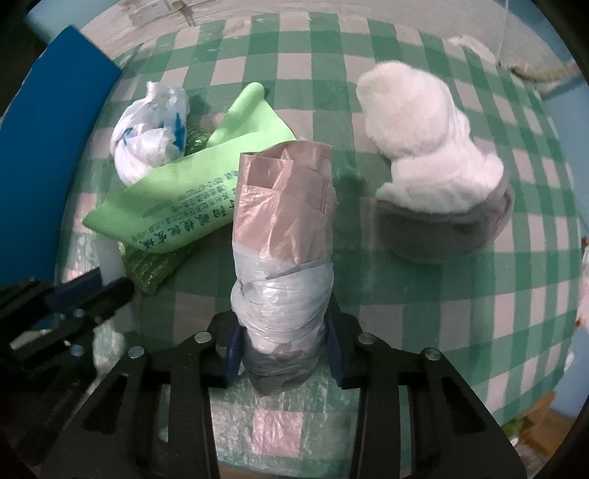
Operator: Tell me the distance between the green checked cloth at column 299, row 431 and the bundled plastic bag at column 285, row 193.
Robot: 141 mm
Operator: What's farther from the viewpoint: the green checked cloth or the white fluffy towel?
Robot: the green checked cloth
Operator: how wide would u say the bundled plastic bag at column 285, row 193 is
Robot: 39 mm
